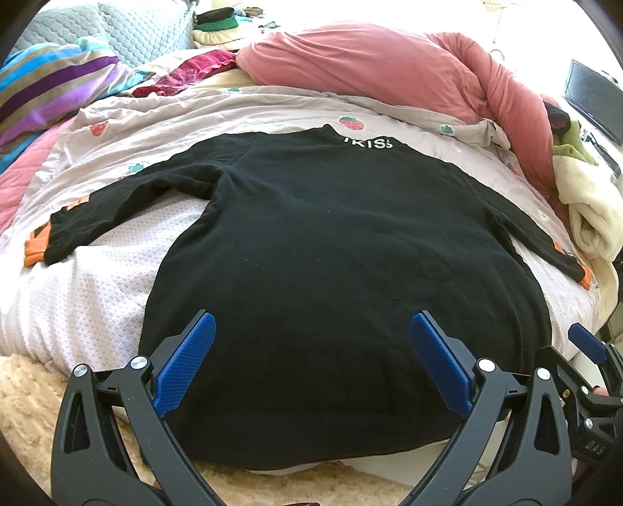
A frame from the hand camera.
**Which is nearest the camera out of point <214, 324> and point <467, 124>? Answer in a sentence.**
It looks like point <214, 324> is nearer.

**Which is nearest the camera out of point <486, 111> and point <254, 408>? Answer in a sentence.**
It looks like point <254, 408> is nearer.

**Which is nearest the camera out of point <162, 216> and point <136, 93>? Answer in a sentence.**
It looks like point <162, 216> is nearer.

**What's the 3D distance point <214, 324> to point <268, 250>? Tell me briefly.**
approx 88 millimeters

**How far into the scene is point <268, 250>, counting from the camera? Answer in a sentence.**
It's roughly 192 millimeters from the lens.

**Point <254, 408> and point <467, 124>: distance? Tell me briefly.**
Best guess: 764 millimeters.

